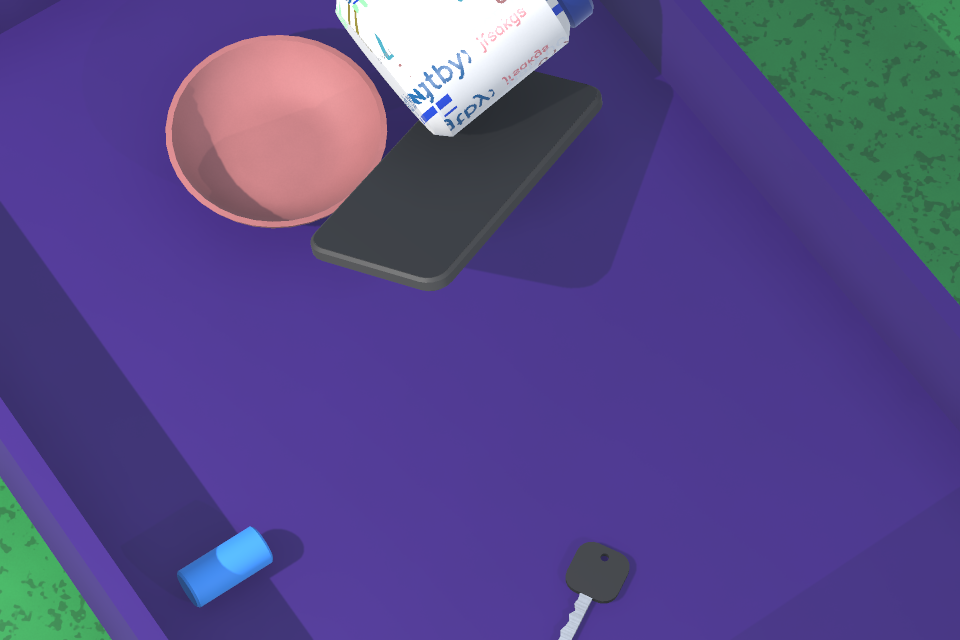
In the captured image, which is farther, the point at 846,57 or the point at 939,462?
the point at 846,57

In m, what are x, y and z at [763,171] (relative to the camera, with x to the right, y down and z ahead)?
(0.139, -0.073, 1.543)

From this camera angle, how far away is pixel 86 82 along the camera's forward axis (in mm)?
1583

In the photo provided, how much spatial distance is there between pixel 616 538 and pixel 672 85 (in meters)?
0.25

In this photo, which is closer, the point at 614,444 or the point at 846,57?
the point at 614,444

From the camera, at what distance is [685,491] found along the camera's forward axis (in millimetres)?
1489

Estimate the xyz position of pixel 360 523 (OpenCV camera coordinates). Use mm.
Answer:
(-56, 96, 1478)

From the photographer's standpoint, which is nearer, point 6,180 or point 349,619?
point 349,619

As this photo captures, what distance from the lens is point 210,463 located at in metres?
1.49

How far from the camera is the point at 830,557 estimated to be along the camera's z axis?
4.838ft

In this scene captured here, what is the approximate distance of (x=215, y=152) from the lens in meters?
1.56

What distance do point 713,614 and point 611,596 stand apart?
0.158ft

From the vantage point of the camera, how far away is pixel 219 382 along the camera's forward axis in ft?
4.95

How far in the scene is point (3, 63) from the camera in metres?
1.59

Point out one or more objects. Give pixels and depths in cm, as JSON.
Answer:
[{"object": "bowl", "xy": [275, 130], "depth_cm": 156.8}, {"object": "phone", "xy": [454, 185], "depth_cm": 150.9}]

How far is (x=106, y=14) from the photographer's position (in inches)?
63.05

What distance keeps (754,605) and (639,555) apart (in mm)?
58

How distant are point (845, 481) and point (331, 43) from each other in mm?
346
